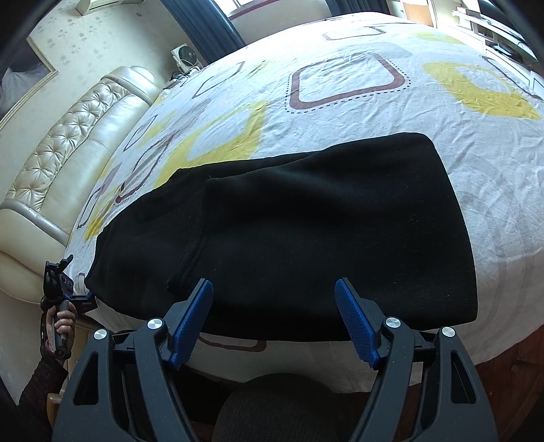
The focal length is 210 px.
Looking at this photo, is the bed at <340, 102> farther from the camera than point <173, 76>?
No
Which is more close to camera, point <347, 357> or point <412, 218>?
point <412, 218>
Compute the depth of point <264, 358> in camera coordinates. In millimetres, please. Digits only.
179
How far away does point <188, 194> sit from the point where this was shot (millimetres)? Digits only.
264
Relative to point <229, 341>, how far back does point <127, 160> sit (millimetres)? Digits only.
484
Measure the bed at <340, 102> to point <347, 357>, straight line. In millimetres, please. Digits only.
311
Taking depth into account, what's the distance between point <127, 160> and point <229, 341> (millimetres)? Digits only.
836
